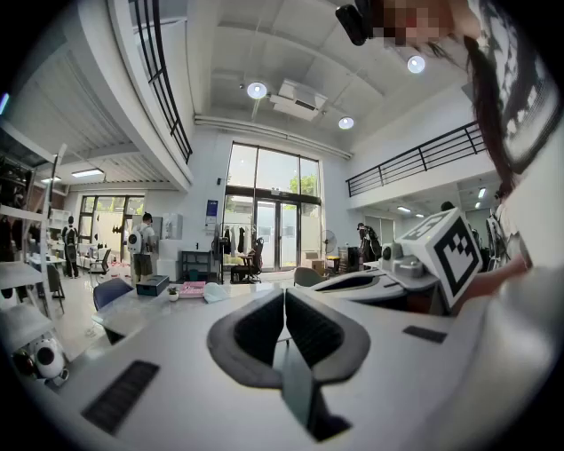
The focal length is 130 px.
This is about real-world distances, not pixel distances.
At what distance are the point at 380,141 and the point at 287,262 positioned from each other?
5.432 meters

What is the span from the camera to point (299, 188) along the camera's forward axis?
4.747 m

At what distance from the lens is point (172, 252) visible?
2655mm

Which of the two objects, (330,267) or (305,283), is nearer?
(305,283)

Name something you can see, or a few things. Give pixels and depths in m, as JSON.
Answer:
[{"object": "pouch", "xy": [215, 293], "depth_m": 0.721}]

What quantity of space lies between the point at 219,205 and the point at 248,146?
2410 mm

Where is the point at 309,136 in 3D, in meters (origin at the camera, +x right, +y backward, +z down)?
(1.052, -4.482, -3.417)

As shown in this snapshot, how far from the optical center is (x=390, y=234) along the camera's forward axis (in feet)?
15.958

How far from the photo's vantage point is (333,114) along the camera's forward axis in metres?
3.849

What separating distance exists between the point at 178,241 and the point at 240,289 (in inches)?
118.83

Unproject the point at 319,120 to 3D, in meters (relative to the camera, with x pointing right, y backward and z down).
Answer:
(1.422, -4.204, -4.021)

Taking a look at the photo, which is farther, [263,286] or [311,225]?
[311,225]

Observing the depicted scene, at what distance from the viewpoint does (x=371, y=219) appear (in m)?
4.975

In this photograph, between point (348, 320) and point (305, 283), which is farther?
point (305, 283)

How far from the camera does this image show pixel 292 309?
0.095m

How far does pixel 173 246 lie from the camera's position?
2.685 meters

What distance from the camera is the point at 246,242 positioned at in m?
3.544

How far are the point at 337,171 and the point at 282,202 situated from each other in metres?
2.737
